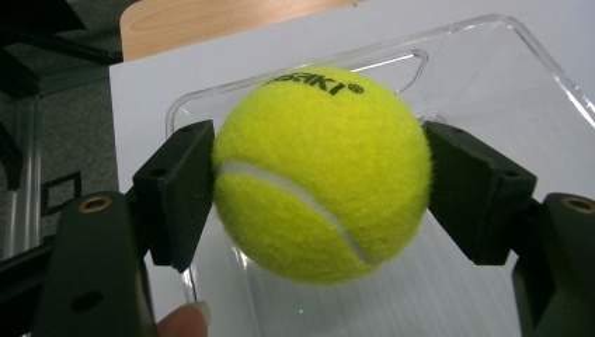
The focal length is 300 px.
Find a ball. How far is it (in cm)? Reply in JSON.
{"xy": [322, 173], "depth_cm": 7.6}
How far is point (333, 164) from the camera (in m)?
0.076
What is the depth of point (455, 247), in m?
0.169
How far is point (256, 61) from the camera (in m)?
0.230
